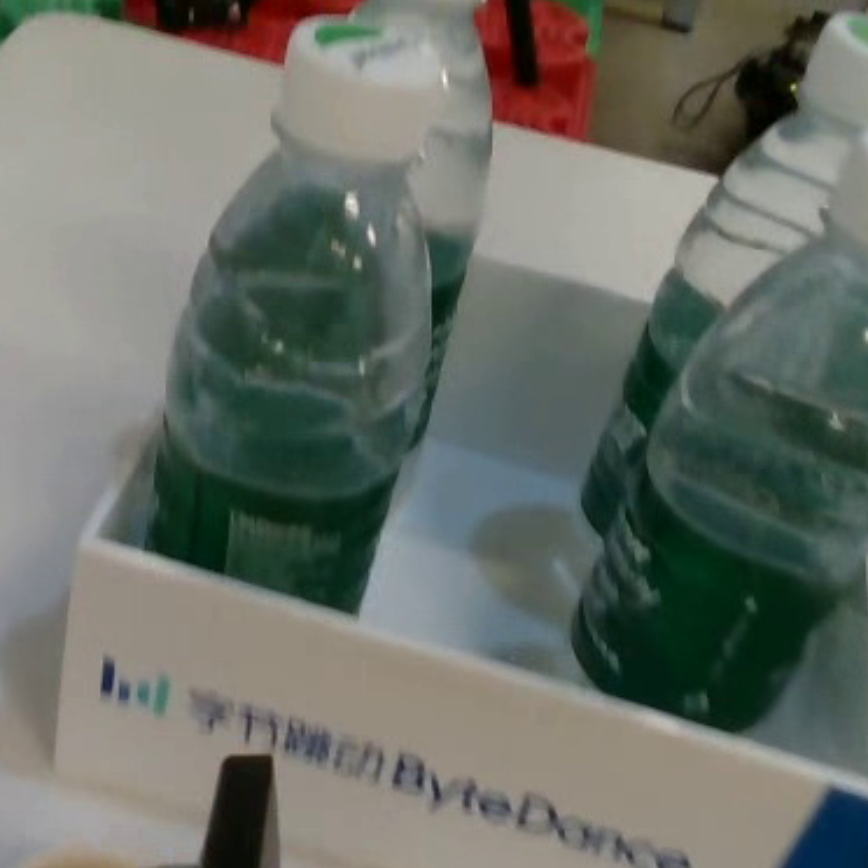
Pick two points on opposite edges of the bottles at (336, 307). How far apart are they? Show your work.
True size ≈ 5.5 cm
Endpoints: (195, 272), (430, 331)
Size in the image = √((430 − 195)² + (331 − 272)²) = 242 px
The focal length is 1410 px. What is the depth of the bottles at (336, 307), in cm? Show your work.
Depth = focal length × true size / size in the image = 1410 × 5.5 / 242 = 32.0 cm
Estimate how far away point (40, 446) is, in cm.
48.1
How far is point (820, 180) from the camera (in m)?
0.37
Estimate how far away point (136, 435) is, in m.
0.49
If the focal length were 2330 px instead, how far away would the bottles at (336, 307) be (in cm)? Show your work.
Depth = focal length × true size / size in the image = 2330 × 5.5 / 242 = 53.0 cm
